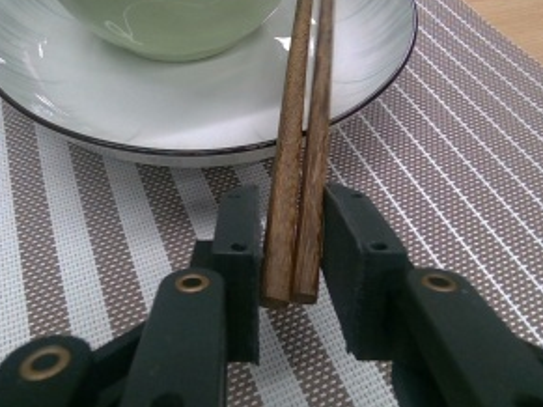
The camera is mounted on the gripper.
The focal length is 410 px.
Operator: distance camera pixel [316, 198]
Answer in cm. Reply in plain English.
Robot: Measured from the camera, pixel [316, 198] is 9.8 centimetres away.
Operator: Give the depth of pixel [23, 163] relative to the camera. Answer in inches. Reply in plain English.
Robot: The camera is separated from pixel [23, 163] by 6.0 inches.
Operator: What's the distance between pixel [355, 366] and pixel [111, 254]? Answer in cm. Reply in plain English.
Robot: In the real scene, pixel [355, 366] and pixel [111, 254] are separated by 8.5 centimetres, point to point.
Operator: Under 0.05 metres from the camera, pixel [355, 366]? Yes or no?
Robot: No.
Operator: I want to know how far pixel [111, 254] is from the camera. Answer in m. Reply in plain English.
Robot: The depth of pixel [111, 254] is 0.133 metres.
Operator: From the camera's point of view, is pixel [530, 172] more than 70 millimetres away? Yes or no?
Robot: Yes.
